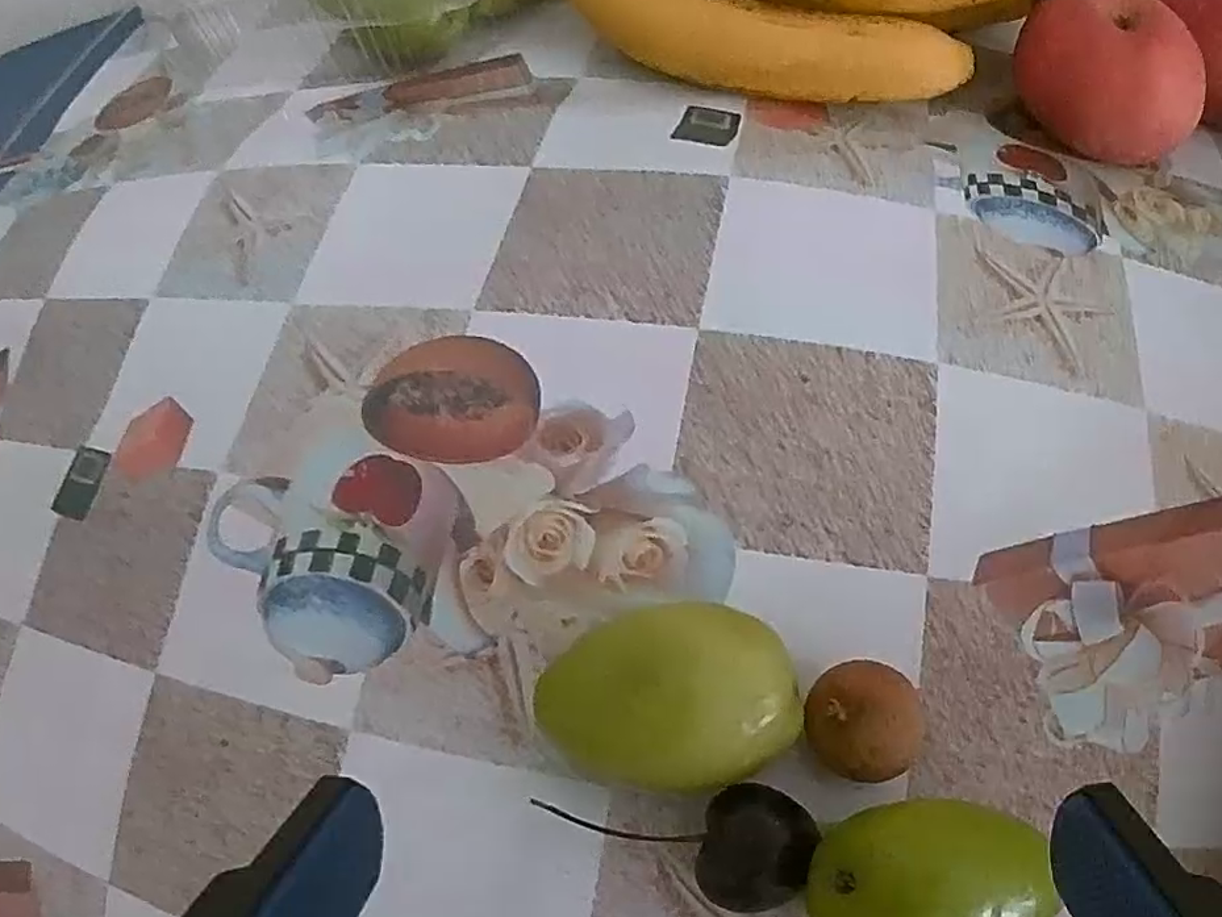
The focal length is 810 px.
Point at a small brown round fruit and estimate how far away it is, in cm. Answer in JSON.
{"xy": [862, 720], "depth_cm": 15.9}
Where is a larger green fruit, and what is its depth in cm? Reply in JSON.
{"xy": [668, 696], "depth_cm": 15.0}
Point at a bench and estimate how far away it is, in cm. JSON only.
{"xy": [826, 463], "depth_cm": 20.4}
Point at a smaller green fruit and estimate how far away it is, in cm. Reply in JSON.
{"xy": [931, 884], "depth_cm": 13.7}
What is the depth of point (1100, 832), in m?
0.090
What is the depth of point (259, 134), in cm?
26.2
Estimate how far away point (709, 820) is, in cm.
16.0
